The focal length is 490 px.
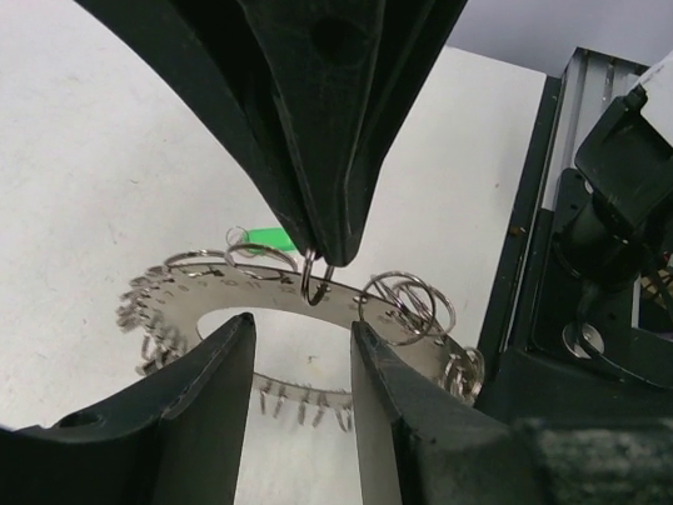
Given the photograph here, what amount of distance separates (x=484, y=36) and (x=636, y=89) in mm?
357

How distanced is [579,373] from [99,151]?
0.44 metres

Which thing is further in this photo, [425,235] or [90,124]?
[90,124]

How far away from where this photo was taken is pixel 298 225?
120 millimetres

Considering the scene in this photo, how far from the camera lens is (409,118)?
499 mm

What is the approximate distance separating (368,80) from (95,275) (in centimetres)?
35.2

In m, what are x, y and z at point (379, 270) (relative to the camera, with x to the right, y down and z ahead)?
(0.034, 0.015, 0.393)

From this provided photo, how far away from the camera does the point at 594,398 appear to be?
344 mm

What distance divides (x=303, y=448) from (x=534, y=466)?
0.984 ft

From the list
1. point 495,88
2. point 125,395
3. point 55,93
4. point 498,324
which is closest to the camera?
point 125,395

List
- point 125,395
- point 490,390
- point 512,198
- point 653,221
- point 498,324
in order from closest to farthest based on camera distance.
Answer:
point 125,395
point 653,221
point 490,390
point 498,324
point 512,198

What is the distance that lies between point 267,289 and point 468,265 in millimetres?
281

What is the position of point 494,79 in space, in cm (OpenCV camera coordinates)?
(17.3, -18.9, 55.0)

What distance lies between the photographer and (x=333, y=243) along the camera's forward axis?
0.401 ft

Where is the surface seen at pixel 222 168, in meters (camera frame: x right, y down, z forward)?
(-0.103, -0.076, 0.443)

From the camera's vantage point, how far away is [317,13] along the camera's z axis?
0.203 ft

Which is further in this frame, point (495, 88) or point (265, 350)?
point (495, 88)

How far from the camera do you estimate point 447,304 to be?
364 millimetres

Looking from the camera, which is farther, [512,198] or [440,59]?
[440,59]

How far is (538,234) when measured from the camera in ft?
1.39

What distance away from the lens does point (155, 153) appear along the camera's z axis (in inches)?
17.57

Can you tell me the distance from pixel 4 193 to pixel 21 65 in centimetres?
18.0

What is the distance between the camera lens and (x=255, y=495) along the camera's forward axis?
0.29 m
